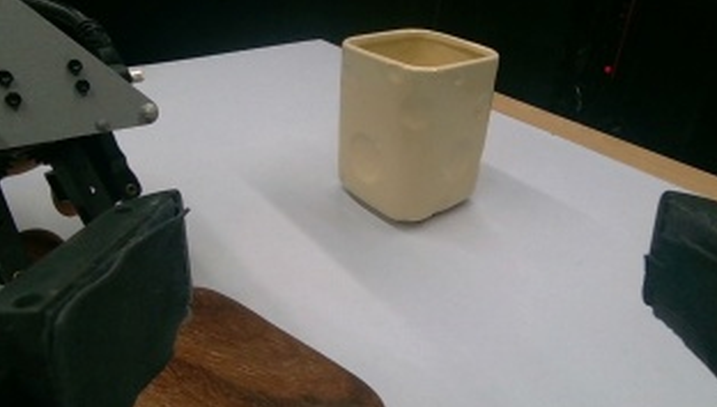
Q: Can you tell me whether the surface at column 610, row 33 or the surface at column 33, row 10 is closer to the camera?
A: The surface at column 33, row 10.
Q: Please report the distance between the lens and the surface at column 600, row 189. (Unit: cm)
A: 39.0 cm.
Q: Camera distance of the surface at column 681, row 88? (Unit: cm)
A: 150.1 cm.
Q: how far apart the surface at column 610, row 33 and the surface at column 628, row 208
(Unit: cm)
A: 178.6 cm.
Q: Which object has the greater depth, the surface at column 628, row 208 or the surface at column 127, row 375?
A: The surface at column 628, row 208.
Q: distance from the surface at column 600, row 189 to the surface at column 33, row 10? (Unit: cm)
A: 38.0 cm.
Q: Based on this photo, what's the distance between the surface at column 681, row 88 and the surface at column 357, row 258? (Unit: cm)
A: 161.0 cm.
